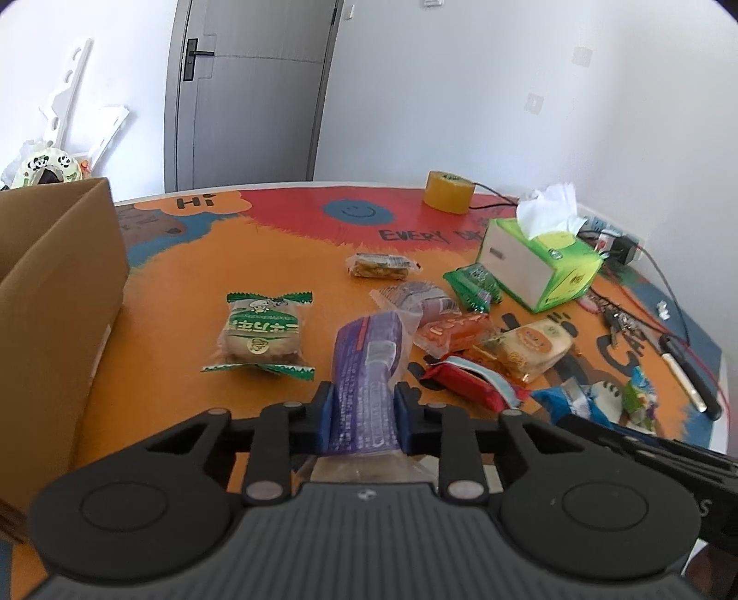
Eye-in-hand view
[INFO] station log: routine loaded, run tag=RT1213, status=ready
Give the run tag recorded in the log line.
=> RT1213
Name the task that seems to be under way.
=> Picking up snack packets
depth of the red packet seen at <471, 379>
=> 7.9in
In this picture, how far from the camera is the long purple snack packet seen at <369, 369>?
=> 5.5in
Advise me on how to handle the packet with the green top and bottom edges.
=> Grip it gently around the middle so that the contents don't get crushed.
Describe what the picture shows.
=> A black gripper is around a purple packet on a colourful painted table, with other wrapped snacks, a tissue box and a cardboard box nearby and a grey door behind.
